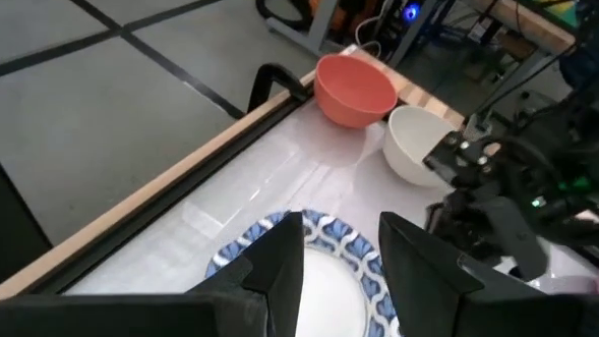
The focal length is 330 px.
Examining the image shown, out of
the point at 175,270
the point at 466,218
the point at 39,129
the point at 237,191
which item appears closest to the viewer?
the point at 466,218

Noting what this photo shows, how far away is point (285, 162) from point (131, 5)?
2.056m

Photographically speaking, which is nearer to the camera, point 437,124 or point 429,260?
point 429,260

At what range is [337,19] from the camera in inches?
89.01

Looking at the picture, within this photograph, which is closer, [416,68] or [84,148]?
[84,148]

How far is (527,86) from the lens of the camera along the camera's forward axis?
296.3cm

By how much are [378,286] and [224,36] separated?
6.687 ft

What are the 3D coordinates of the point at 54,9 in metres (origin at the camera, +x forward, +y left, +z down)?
(1.791, 1.305, -0.845)

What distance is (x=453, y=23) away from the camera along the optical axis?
8.778 feet

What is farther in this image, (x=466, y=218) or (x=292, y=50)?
(x=292, y=50)

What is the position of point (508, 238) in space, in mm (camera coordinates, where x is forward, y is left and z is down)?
(220, -144, 48)

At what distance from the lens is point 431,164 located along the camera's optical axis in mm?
317

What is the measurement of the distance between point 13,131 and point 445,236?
1599 millimetres

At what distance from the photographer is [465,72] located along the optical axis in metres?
2.782

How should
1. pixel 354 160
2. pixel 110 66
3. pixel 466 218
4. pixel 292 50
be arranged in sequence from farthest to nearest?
pixel 292 50 > pixel 110 66 > pixel 354 160 > pixel 466 218

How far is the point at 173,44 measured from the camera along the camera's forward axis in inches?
74.60

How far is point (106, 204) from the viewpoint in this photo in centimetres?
121.6

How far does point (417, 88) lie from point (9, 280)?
0.757 m

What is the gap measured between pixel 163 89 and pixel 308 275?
1531 millimetres

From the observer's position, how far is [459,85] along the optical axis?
2607 mm

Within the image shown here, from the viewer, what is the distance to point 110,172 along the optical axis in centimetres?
129.9

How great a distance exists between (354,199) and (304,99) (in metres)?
0.198

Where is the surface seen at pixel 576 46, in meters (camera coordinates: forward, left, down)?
(1.431, -1.250, -0.552)
